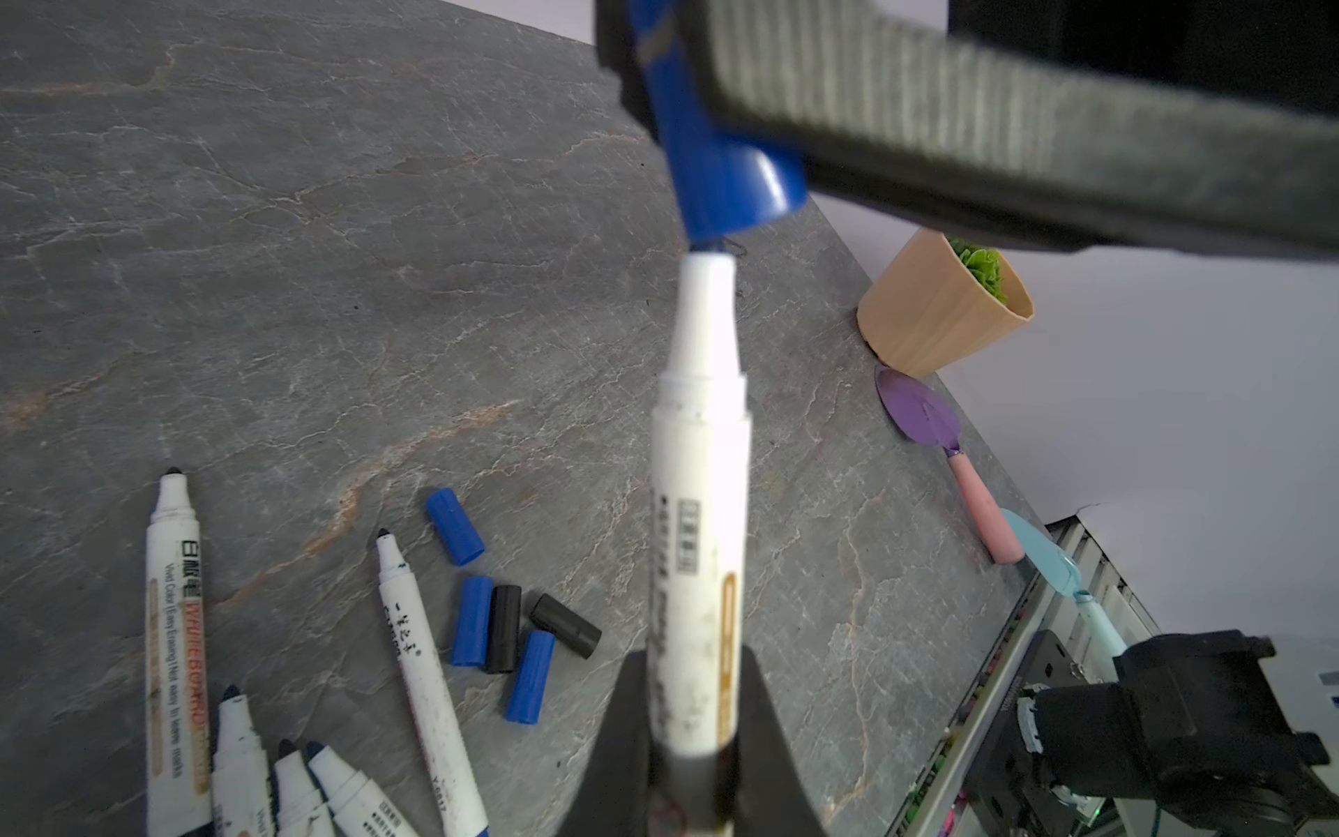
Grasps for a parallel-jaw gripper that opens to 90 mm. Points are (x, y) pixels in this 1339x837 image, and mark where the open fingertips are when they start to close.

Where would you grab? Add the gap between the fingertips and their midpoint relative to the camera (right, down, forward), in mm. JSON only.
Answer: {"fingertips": [[415, 550], [488, 511]], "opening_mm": 36, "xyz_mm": [-109, 54, 228]}

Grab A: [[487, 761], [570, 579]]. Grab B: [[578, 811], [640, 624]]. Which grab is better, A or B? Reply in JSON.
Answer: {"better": "A", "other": "misses"}

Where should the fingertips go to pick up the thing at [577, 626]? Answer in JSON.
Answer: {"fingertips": [[472, 714], [553, 576]]}

